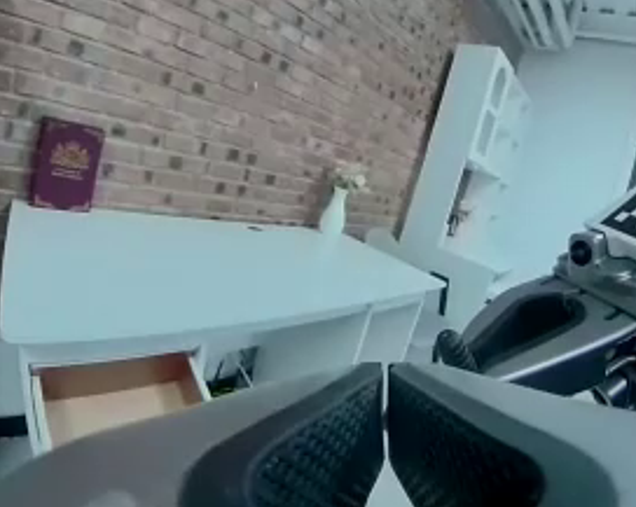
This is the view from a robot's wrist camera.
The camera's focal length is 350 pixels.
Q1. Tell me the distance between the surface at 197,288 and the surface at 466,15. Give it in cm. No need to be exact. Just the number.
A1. 215

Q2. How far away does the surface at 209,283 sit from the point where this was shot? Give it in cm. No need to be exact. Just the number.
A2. 77

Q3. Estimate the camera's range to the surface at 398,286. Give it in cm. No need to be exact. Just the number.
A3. 111

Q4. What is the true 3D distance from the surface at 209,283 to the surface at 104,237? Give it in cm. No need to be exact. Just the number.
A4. 30

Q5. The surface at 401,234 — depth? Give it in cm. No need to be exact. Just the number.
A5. 211

